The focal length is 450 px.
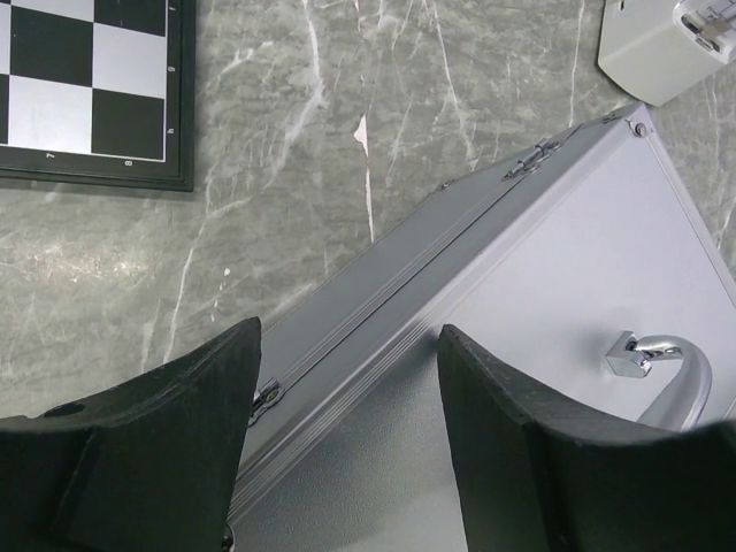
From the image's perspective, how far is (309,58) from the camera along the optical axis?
30.8cm

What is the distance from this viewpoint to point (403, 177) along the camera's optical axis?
0.33 meters

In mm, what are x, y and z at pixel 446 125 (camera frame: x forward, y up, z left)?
(351, 120, -63)

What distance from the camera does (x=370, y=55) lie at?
32.7 cm

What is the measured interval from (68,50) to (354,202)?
0.18 meters

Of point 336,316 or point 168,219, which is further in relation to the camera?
point 168,219

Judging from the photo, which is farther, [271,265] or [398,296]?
[271,265]

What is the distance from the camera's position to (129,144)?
24.2 cm

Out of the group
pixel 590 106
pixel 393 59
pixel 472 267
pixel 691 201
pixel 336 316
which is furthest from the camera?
pixel 590 106

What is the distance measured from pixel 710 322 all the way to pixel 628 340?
6.9 cm

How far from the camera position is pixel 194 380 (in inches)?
3.69

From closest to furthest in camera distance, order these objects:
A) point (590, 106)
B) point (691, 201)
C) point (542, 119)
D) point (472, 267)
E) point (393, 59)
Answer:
point (472, 267), point (691, 201), point (393, 59), point (542, 119), point (590, 106)

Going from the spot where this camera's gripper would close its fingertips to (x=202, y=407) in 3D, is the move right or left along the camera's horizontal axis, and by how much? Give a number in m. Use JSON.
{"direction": "left", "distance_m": 0.030}

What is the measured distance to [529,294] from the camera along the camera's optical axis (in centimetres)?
17.3

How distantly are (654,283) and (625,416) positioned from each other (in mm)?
62

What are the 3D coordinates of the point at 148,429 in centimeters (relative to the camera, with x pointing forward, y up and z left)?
(7.4, -2.5, 3.6)

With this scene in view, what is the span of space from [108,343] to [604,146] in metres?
0.27

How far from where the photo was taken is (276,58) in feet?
0.98

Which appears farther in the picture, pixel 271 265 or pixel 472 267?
pixel 271 265

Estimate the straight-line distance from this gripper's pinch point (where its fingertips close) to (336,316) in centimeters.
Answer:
4.6

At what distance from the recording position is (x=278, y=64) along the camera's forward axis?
29.9 cm

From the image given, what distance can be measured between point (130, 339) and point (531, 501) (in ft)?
0.81

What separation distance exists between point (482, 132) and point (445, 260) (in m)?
0.23

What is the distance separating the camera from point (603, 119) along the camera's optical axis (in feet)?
0.69

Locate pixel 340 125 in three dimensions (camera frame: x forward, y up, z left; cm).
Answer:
(31.5, 10.7, 1.8)

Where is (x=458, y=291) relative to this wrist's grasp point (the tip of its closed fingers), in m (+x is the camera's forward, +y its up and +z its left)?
(0.010, 0.013, -0.038)

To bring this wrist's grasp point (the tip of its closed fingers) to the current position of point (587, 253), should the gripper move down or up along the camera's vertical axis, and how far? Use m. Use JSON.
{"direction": "up", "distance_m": 0.028}
